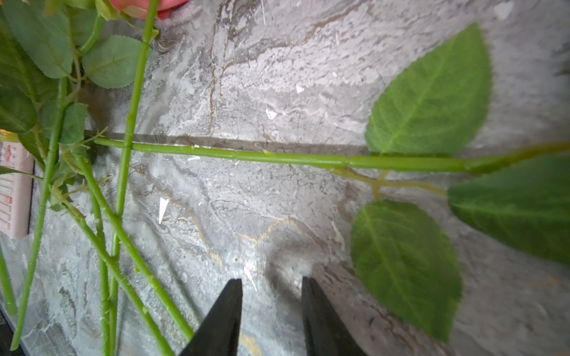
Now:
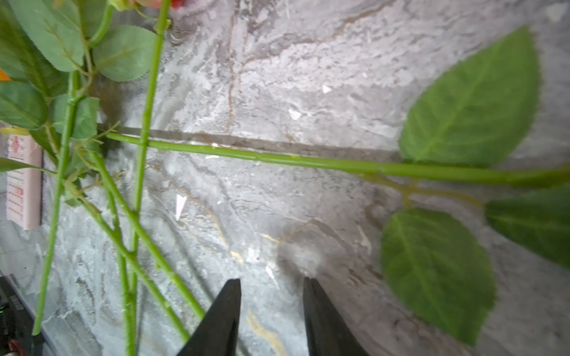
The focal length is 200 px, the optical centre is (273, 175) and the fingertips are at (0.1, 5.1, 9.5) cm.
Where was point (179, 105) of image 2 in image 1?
[164, 109]
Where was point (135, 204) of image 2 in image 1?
[118, 207]
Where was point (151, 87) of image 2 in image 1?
[137, 91]
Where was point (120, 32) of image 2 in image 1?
[110, 42]
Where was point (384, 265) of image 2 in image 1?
[354, 260]
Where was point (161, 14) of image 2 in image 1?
[147, 23]
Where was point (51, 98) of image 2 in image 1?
[40, 103]
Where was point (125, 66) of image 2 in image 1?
[114, 74]
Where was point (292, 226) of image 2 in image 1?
[269, 225]
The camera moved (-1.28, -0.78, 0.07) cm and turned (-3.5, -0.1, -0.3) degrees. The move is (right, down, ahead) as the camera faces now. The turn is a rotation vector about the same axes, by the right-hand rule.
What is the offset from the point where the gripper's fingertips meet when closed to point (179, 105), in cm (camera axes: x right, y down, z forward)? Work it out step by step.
Match in image 1: (164, 109)
Lens distortion: small
With the camera's turn undone = (164, 109) rotated by (3.5, 0.1, 0.3) degrees = (162, 95)
Disparity in x = 162 - 179 = -17 px
Pixels from centre = 162 - 273 = -111 px
Depth = (focal length * move right - pixels from centre * move ahead) / disparity = (200 * (-1.28) - (-111) * 0.07) / (-17) = (-256 - (-7.77)) / (-17) = -248.23 / (-17) = 14.6 cm
Right of the camera ≈ -6.9 cm
Down from the camera ≈ -4.8 cm
From the fingertips = (right, down, depth) - fingertips = (-6.9, -4.8, 14.6) - (0.1, 5.1, 9.5) = (-7.0, -9.9, 5.1) cm
If I closed now, would that point be between the fingertips? no
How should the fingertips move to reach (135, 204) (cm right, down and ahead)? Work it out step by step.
Match in image 1: (118, 207)
Lens distortion: small, but non-square pixels can throw off triangulation
Estimated depth ≈ 14.9 cm
Right of the camera ≈ -10.3 cm
Down from the camera ≈ 2.0 cm
From the fingertips = (right, down, depth) - fingertips = (-10.3, 2.0, 14.9) - (0.1, 5.1, 9.5) = (-10.4, -3.1, 5.4) cm
If I closed now, would that point be between the fingertips? no
